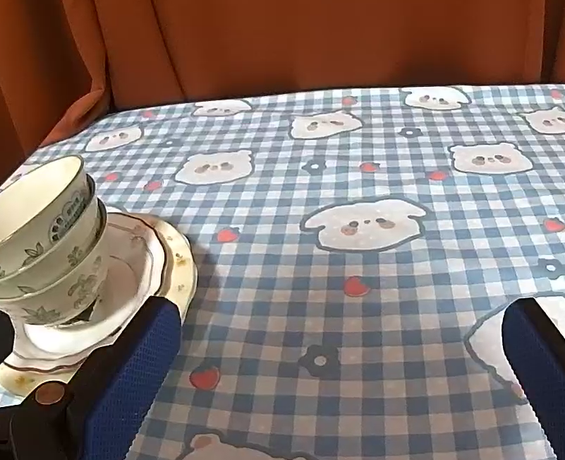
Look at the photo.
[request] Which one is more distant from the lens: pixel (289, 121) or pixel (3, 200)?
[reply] Pixel (289, 121).
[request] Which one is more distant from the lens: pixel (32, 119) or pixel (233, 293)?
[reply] Pixel (32, 119).
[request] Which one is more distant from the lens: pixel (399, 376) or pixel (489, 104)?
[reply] Pixel (489, 104).
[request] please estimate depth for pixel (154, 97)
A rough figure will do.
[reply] 28 inches.
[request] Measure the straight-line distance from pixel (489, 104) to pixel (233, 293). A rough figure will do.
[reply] 19 inches.
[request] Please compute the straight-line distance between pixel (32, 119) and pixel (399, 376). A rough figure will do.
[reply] 30 inches.
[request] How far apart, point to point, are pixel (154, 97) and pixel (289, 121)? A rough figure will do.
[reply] 11 inches.
